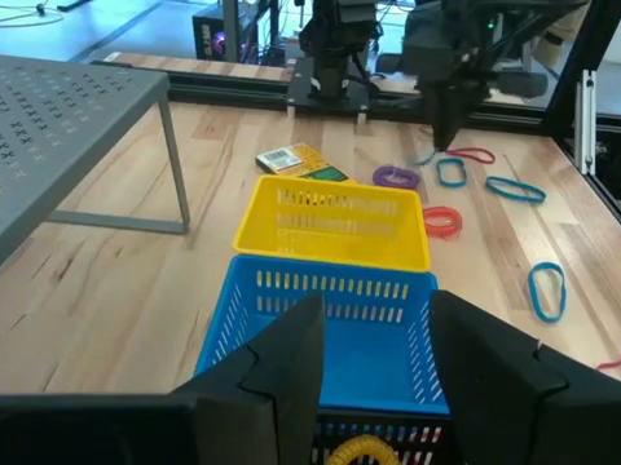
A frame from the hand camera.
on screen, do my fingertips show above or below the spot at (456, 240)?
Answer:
Below
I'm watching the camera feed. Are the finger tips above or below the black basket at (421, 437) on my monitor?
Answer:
Above
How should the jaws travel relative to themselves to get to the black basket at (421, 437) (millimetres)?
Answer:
Right: 34 mm, down: 137 mm, forward: 91 mm
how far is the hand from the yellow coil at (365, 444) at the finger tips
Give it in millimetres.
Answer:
156 mm
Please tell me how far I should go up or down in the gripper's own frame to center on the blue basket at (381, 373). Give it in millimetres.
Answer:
Down: 147 mm
